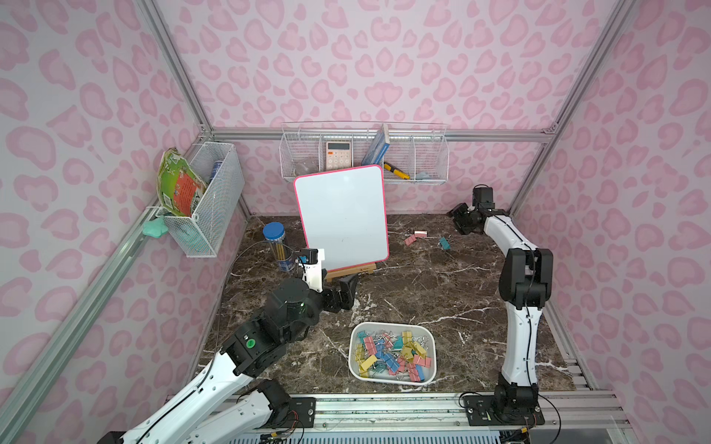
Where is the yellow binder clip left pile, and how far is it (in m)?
(364, 362), 0.779 m
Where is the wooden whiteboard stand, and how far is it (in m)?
(368, 268), 0.990 m
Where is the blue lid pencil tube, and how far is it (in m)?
(274, 233), 0.905 m
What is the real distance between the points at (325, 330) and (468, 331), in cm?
46.1
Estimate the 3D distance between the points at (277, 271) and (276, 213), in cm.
33.9
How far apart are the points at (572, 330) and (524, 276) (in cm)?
51.5
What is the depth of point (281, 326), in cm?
47.7
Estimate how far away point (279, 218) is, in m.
1.239
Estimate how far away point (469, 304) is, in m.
0.957
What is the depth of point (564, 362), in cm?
83.3
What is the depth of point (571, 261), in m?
0.932
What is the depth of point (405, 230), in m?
1.168
